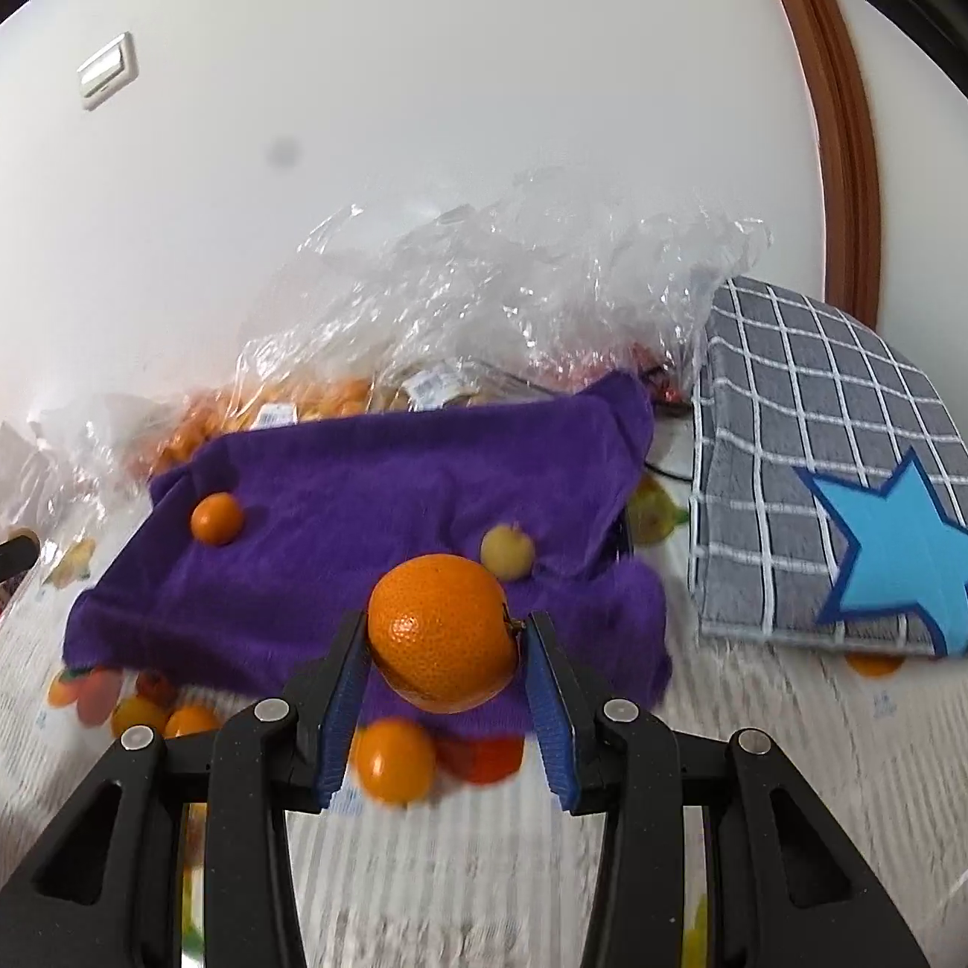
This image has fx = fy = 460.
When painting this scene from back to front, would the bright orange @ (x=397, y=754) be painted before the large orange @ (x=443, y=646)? yes
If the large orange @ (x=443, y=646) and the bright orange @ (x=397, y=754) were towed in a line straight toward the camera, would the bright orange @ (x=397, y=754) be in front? no
